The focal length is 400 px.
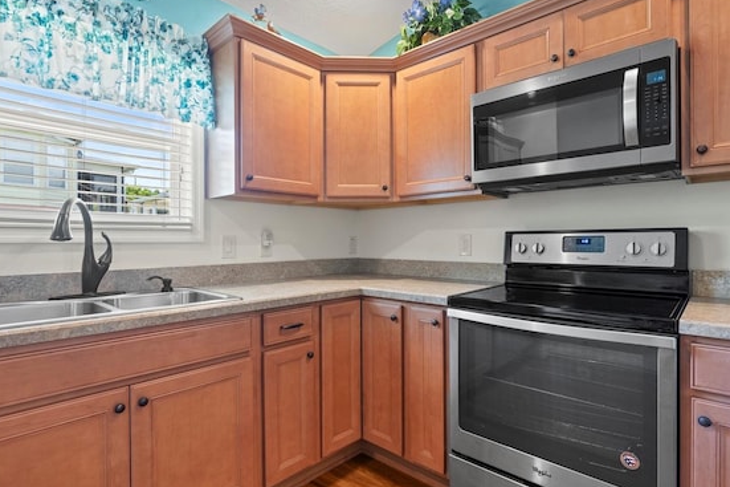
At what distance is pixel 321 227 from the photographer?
2.75 meters

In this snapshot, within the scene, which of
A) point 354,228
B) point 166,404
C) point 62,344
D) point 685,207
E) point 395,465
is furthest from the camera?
point 354,228

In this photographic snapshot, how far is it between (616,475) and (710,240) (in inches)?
40.3

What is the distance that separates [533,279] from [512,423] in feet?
2.40

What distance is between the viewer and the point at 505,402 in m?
1.56

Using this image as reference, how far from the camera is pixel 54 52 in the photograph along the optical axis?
1.61 metres

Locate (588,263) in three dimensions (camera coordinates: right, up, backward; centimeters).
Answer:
(103, -9, -183)

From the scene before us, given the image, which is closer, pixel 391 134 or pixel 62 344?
pixel 62 344

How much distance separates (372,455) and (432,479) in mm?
376

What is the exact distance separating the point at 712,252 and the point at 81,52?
2.72 metres

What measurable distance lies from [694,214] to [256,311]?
1882 mm

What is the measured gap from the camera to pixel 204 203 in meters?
2.18

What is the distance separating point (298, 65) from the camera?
221cm

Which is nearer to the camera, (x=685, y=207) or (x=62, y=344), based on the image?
(x=62, y=344)

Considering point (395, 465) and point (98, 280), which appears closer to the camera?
point (98, 280)

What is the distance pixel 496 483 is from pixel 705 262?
1.24 m

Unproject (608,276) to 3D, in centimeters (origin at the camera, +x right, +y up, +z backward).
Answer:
(108, -15, -177)

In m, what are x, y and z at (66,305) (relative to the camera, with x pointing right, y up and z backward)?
(-1.20, -0.25, -1.64)

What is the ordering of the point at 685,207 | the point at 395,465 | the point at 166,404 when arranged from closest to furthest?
1. the point at 166,404
2. the point at 685,207
3. the point at 395,465

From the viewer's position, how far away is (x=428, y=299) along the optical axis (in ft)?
5.93

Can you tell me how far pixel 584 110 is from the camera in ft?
5.30

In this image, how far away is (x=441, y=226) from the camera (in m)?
2.48

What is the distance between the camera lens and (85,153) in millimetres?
1821
